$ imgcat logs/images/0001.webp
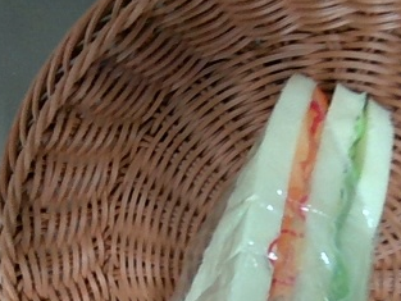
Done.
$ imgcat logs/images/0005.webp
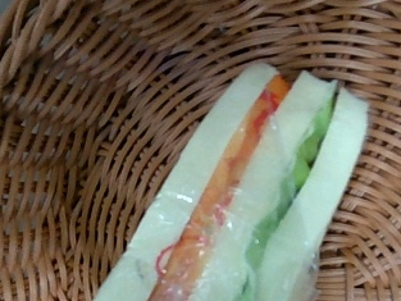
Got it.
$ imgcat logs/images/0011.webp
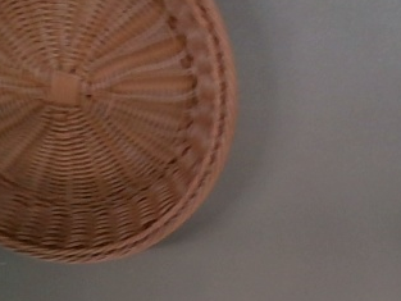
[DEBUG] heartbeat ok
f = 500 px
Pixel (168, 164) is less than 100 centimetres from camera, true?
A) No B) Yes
B) Yes
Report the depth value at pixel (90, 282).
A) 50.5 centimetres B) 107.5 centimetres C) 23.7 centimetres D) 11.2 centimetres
A) 50.5 centimetres
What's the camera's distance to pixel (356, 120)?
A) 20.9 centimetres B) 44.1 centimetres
B) 44.1 centimetres
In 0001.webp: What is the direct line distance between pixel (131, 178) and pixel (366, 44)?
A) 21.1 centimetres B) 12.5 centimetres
B) 12.5 centimetres
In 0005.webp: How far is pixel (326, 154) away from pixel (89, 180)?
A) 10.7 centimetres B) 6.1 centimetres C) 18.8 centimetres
A) 10.7 centimetres
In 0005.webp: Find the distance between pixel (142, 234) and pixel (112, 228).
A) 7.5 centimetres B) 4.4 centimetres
A) 7.5 centimetres
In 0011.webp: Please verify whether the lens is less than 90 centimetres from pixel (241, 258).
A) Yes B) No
A) Yes
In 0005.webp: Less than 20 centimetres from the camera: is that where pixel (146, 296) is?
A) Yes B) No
A) Yes
